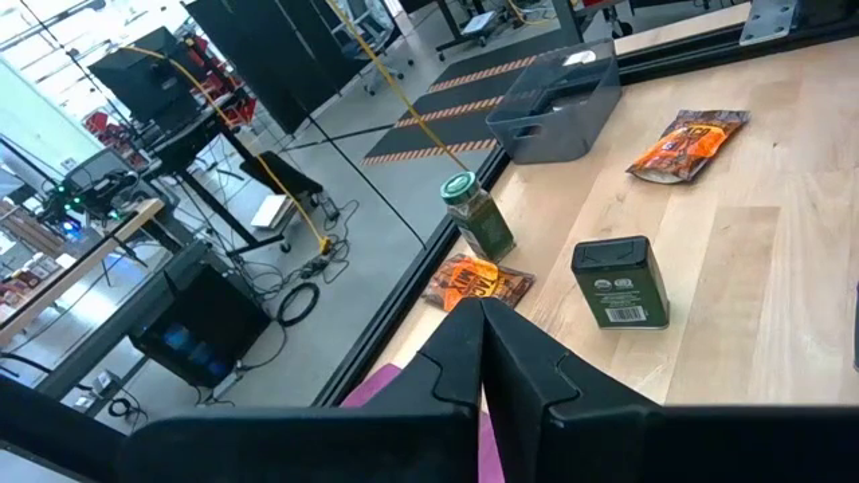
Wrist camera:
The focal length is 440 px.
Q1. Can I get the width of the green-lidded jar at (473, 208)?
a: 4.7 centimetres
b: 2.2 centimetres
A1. a

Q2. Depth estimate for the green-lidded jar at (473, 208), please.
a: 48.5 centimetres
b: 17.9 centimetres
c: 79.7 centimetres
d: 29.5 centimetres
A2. a

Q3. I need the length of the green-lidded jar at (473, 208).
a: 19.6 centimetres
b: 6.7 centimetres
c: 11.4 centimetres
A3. c

